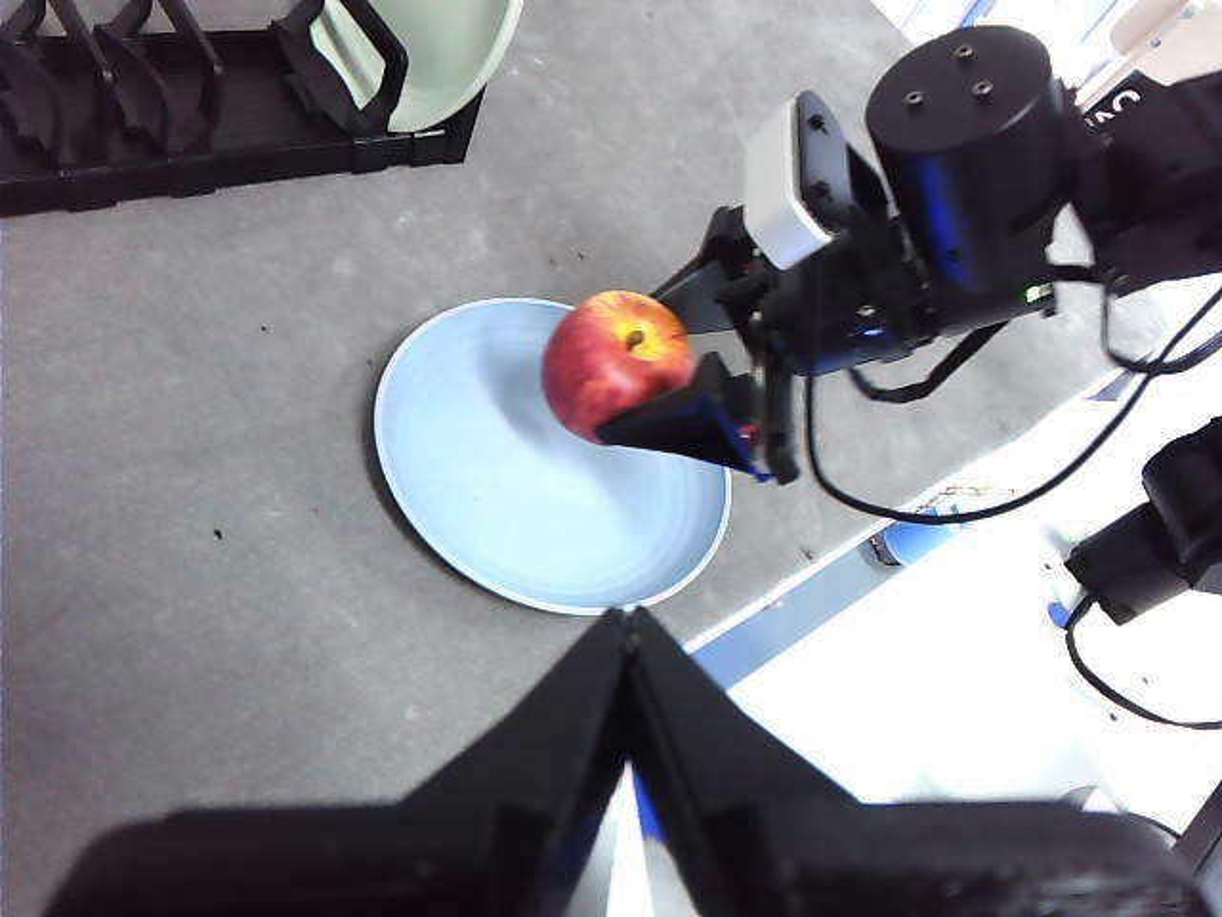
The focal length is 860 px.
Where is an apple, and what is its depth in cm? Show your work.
Position in the image: (617, 352)
Endpoints: (547, 399), (675, 316)
Apparent size = sqrt((675 - 547)^2 + (399 - 316)^2) = 153 px
True size: about 7.4 cm
Depth = focal length * true size / apparent size = 860 * 7.4 / 153 = 41.6 cm
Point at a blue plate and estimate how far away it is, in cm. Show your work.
Position in the image: (562, 524)
Endpoints: (411, 337), (665, 597)
Apparent size = sqrt((665 - 411)^2 + (597 - 337)^2) = 363 px
True size: about 19.0 cm
Depth = focal length * true size / apparent size = 860 * 19.0 / 363 = 45.0 cm
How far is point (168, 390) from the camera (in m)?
0.411
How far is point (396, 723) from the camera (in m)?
0.372
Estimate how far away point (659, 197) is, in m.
0.642
